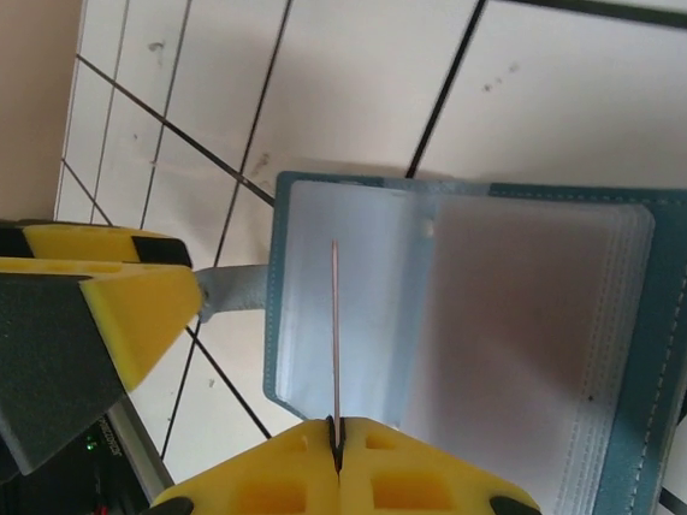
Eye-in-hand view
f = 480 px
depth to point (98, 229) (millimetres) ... 200
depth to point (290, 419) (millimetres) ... 213
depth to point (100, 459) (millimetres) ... 351
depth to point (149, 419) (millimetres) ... 322
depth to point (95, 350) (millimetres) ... 128
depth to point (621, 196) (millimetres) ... 118
